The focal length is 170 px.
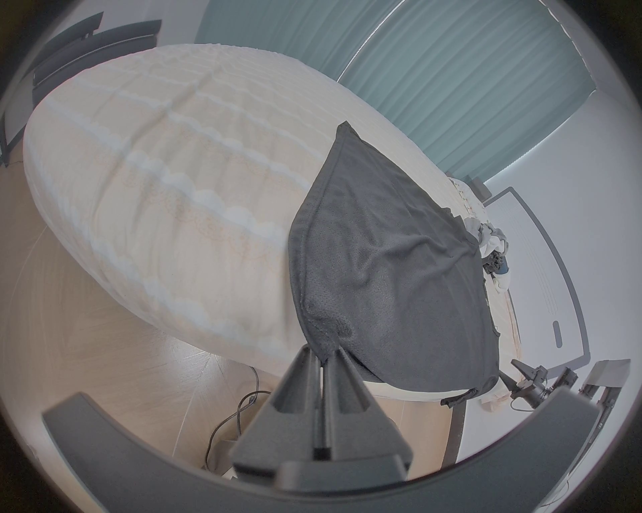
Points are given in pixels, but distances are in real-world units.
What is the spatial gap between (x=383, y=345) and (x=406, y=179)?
33.4cm

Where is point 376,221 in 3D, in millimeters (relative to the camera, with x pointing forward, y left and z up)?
(197, -66, 41)

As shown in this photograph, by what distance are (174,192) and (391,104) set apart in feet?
5.484

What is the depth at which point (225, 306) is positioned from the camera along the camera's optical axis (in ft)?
0.327

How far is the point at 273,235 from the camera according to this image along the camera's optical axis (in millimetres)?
129

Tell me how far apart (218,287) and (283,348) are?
6.1 centimetres

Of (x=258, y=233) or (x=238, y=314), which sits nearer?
(x=238, y=314)

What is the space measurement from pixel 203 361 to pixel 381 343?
47.2 centimetres

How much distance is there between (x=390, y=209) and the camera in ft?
0.749

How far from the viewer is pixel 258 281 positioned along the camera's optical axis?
0.366ft

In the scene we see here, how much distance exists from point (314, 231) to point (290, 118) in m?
0.224

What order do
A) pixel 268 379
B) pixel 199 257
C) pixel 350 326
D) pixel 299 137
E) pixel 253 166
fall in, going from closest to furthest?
pixel 199 257, pixel 350 326, pixel 253 166, pixel 299 137, pixel 268 379

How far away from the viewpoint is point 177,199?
100 millimetres

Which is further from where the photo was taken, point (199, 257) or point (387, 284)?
point (387, 284)

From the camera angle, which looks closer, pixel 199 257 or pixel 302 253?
pixel 199 257

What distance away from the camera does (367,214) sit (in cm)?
19.3

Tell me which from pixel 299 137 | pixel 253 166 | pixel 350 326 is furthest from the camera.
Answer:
pixel 299 137

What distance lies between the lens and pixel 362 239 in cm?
17.1

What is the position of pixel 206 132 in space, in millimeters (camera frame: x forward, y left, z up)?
(137, 119, 130)

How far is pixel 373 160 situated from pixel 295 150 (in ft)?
0.527

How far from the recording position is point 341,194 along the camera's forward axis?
18.6 cm

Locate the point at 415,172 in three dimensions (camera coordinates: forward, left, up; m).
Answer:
(0.491, -0.311, 0.276)

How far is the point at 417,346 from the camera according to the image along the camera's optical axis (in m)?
0.159
